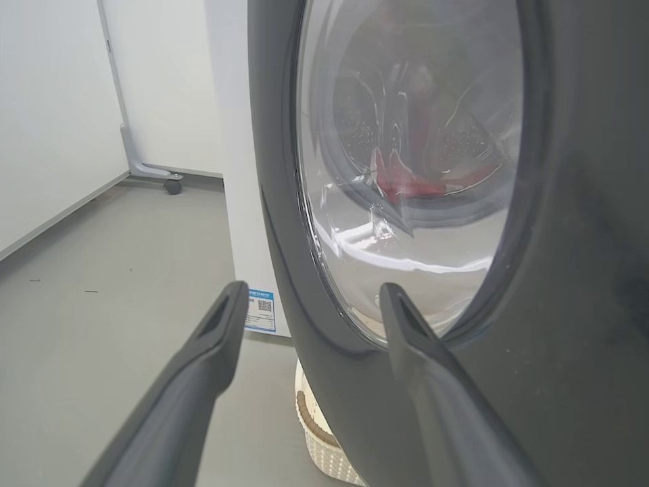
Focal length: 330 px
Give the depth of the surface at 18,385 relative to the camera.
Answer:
About 0.502 m.
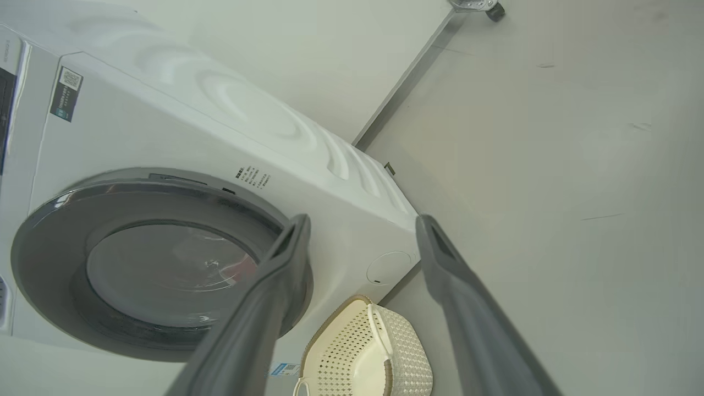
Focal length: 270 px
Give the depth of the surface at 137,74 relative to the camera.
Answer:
About 0.335 m.
